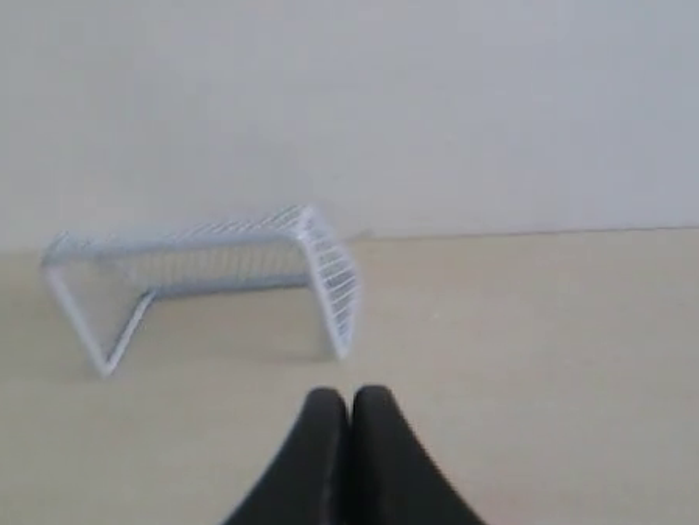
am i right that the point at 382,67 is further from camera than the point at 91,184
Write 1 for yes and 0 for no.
0
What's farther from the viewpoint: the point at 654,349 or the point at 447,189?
the point at 447,189
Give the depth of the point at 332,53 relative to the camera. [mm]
565 mm
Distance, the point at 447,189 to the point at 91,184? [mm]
336 mm
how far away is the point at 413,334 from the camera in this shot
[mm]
586 mm
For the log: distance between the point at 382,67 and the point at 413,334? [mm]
201 mm
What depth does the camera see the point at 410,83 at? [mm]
565 mm
